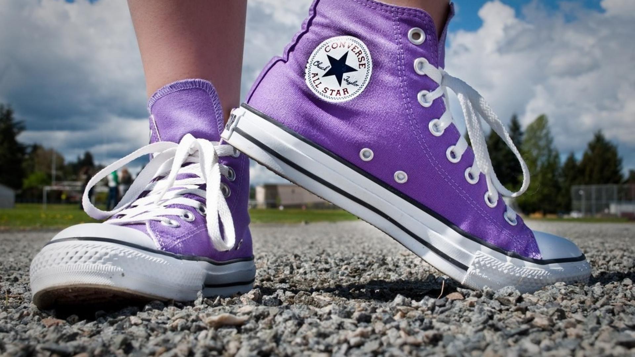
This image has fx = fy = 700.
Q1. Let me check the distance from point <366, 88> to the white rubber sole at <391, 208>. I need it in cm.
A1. ~9 cm

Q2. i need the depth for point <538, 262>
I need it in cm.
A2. ~49 cm

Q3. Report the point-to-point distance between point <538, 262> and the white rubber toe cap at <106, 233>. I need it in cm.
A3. ~29 cm

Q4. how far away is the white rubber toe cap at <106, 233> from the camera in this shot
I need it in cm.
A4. ~45 cm

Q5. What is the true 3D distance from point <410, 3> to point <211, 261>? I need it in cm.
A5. ~23 cm

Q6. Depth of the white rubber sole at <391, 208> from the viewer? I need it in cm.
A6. ~50 cm

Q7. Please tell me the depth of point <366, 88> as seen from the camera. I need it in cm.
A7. ~51 cm

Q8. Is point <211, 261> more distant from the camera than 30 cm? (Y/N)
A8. Y

